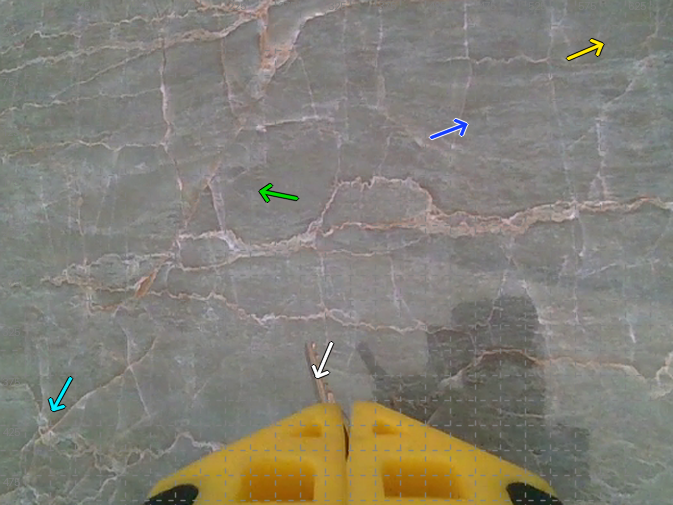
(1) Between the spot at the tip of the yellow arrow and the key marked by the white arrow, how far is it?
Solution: approximately 11.8cm
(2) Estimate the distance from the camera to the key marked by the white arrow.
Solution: approximately 13.6cm
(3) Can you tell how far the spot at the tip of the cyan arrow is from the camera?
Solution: approximately 15.6cm
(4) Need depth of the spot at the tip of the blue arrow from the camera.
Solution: approximately 13.7cm
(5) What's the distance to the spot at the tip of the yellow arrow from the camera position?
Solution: approximately 13.1cm
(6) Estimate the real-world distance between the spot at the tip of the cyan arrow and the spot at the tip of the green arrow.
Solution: approximately 9.2cm
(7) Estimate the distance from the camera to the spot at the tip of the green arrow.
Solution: approximately 15.0cm
